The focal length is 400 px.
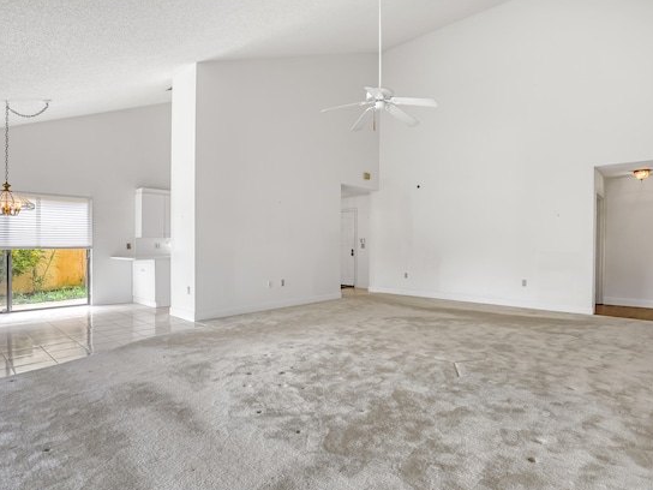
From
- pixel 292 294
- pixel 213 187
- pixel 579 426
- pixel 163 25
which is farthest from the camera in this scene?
pixel 292 294

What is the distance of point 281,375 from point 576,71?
6.36 metres

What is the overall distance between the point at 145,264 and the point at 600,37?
317 inches

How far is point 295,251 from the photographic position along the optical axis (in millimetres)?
6691

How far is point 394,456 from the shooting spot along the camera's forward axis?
2044 millimetres

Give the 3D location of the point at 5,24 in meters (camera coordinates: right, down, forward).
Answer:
(-2.21, -1.52, 2.70)

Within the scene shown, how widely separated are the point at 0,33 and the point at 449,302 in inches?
271

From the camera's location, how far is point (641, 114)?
5675 millimetres

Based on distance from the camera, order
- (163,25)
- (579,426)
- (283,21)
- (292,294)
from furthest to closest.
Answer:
(292,294)
(283,21)
(163,25)
(579,426)

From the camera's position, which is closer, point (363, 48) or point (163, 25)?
point (163, 25)

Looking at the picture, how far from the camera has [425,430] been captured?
2341 mm

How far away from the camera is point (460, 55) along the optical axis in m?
7.41

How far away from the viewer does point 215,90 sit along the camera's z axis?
18.1 feet

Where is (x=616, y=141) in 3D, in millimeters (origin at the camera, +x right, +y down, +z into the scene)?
(4234, -1518, 5890)

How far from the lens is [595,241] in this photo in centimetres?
647

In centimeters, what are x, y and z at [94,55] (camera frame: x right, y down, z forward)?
(-220, -179, 372)

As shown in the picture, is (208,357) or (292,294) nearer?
(208,357)

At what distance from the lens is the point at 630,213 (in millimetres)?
7120

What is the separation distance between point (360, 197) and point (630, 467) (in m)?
7.79

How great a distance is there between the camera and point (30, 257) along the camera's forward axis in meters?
6.20

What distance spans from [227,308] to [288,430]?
11.7 feet

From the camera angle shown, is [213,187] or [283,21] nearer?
[283,21]

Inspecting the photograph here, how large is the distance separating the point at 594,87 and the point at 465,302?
3.92 m
